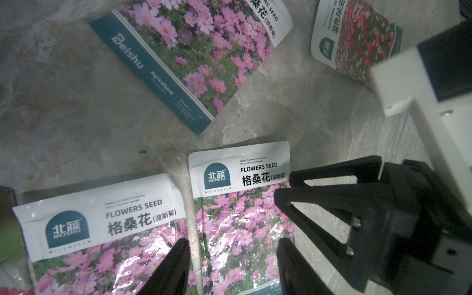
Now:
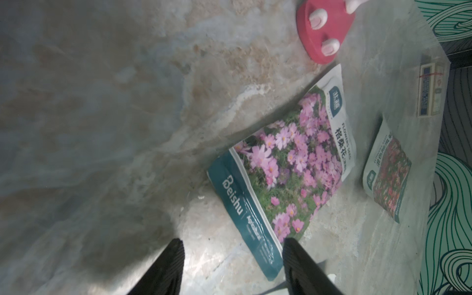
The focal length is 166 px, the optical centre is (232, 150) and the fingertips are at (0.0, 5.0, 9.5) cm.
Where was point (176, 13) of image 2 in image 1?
out of view
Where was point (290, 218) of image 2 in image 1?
[205, 77]
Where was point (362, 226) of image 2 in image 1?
[330, 102]
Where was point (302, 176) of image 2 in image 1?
[211, 38]
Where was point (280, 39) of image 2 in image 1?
out of view
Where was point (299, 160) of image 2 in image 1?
[202, 22]
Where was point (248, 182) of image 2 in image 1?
[140, 39]
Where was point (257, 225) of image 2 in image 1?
[165, 80]
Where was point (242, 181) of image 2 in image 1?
[133, 38]
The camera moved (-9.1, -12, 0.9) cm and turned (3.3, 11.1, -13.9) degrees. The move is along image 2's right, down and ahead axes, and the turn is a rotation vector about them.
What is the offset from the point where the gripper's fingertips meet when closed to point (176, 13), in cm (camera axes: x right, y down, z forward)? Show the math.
Match in image 1: out of view, so can't triangulate
Depth ≈ 9.4 cm
Right of the camera ≈ -3.2 cm
Down from the camera ≈ -7.3 cm
From the fingertips = (right, down, depth) - fingertips = (-3.2, -7.3, 9.4) - (0.0, 5.0, 9.5) = (-3.2, -12.3, -0.1) cm
Is that point where the fingertips would close? no
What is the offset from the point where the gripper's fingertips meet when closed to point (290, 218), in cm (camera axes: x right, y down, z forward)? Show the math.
Match in image 1: (205, 77)
Lens distortion: small
Corrected for the turn = (205, 77) rotated by (-3.3, -11.1, 13.9) degrees = (190, 77)
Parallax in y = 77 - 218 = -141 px
Pixels from centre = 77 - 150 = -73 px
Depth = (focal length * move down - pixels from centre * move ahead) / parallax = (166 * (-12) - (-73) * 0.9) / (-141) = (-1992 - (-65.7)) / (-141) = -1926.3 / (-141) = 13.7 cm
Right of the camera ≈ 4.7 cm
Down from the camera ≈ 5.2 cm
From the fingertips = (right, down, depth) - fingertips = (4.7, 5.2, 13.7) - (0.0, 5.0, 9.5) = (4.7, 0.2, 4.2) cm
Is that point where the fingertips would close? no
